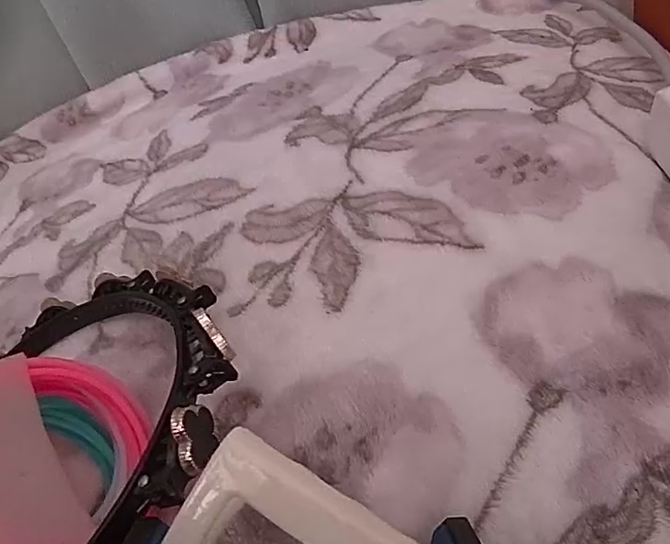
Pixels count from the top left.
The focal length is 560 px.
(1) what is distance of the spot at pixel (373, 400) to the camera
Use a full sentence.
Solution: The z-distance from the camera to the spot at pixel (373, 400) is 14.4 cm.
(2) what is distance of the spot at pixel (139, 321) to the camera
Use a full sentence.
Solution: The z-distance from the camera to the spot at pixel (139, 321) is 19.0 cm.
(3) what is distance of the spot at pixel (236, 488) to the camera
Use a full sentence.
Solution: The z-distance from the camera to the spot at pixel (236, 488) is 9.2 cm.
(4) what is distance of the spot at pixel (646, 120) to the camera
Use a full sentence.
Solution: The z-distance from the camera to the spot at pixel (646, 120) is 19.5 cm.
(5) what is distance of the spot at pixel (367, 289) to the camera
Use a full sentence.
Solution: The z-distance from the camera to the spot at pixel (367, 289) is 17.0 cm.
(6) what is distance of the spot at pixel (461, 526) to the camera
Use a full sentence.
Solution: The z-distance from the camera to the spot at pixel (461, 526) is 10.4 cm.
